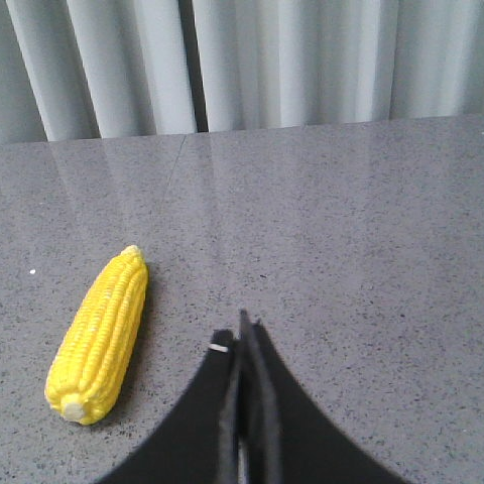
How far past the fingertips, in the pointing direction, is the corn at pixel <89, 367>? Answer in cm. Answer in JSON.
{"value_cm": 17.6}
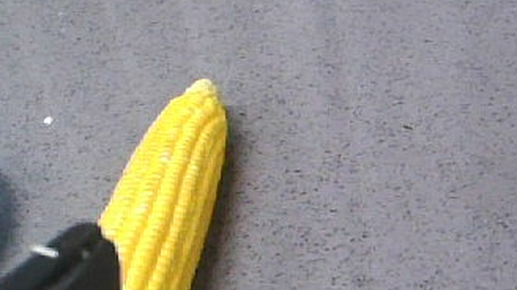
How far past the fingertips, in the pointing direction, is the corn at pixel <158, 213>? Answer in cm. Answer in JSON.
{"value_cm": 21.0}
